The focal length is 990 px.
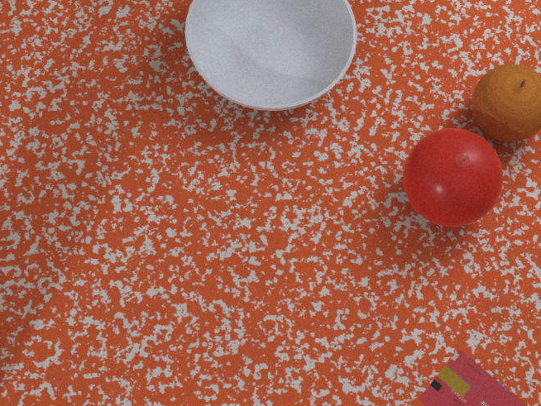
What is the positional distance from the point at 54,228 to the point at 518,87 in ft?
1.332

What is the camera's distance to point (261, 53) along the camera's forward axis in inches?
35.10

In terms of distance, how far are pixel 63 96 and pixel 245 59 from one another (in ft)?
0.538

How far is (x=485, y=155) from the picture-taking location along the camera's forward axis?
791mm

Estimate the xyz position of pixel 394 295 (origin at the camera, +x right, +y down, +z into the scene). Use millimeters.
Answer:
(103, 77, 821)

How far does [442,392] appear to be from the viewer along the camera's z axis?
793mm

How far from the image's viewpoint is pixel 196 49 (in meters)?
0.864

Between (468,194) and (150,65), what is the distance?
1.011 feet

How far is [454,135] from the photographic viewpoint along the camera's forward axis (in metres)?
0.798

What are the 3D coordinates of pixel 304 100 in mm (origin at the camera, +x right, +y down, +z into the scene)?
(29, -86, 833)

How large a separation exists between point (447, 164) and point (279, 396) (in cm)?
22.8

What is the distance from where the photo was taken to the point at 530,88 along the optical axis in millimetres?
824

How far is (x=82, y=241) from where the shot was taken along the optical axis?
32.57 inches

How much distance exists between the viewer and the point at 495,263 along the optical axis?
83.4cm

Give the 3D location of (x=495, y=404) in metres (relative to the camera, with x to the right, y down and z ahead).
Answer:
(0.181, 0.162, 0.791)

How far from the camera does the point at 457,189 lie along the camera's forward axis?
0.781 meters
